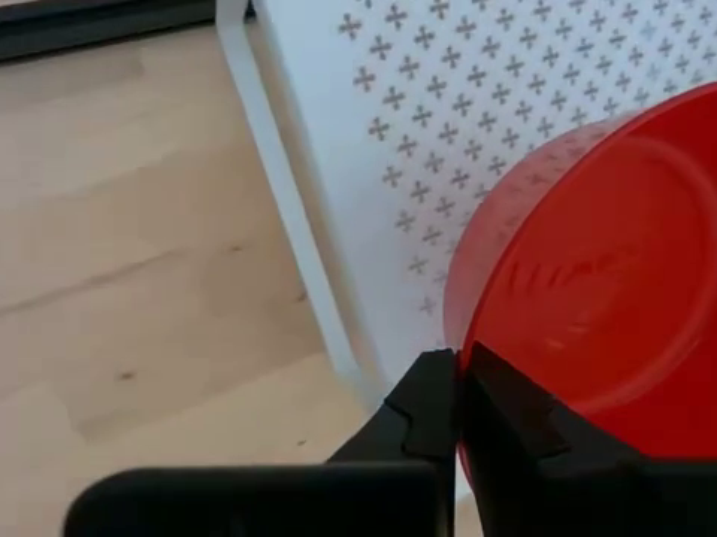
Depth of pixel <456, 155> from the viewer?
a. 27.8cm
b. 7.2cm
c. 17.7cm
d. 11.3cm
c
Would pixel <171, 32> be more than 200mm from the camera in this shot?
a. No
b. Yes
b
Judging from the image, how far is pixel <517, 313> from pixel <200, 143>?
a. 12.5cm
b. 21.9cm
b
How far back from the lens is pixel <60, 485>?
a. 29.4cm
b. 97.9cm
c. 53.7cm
a
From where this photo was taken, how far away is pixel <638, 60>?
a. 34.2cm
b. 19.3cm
b
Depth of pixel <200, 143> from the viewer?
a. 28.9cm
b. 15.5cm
a
